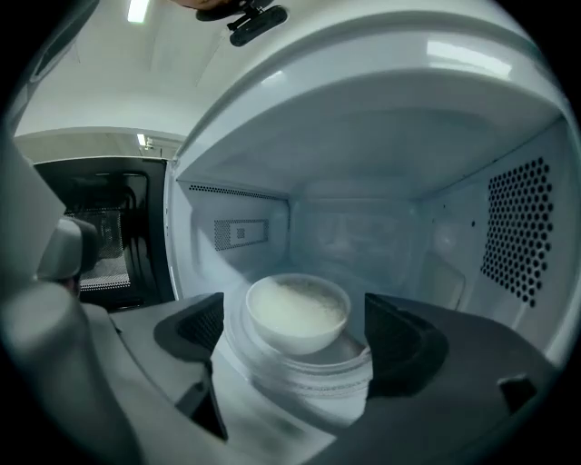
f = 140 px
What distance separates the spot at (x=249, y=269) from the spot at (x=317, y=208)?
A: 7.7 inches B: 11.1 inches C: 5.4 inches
A
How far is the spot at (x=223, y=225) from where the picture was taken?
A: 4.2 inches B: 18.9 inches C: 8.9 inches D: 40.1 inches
C
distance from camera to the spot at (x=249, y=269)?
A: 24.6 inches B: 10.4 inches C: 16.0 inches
B
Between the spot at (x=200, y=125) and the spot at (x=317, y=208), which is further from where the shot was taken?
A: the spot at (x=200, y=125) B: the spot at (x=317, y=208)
B
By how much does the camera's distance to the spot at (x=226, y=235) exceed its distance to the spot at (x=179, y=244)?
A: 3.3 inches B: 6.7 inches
A
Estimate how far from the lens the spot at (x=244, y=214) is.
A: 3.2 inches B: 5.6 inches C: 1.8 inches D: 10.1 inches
D
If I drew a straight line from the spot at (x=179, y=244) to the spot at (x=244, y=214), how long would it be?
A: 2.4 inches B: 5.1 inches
B
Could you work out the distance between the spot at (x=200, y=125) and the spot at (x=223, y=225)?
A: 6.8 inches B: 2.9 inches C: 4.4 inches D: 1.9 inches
A
